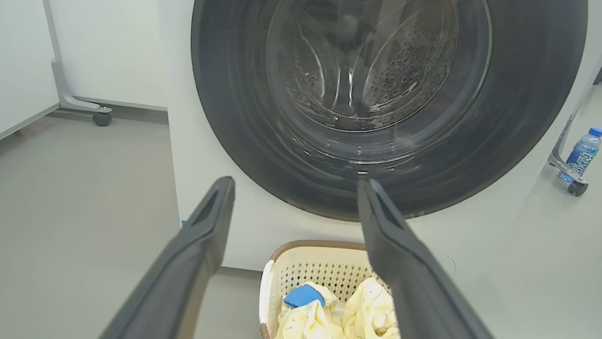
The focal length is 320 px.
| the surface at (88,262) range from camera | 64.2 centimetres |
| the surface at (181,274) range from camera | 7.6 centimetres |
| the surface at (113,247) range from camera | 68.1 centimetres |
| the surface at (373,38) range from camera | 44.7 centimetres |
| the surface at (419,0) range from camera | 40.2 centimetres |
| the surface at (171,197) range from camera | 82.6 centimetres |
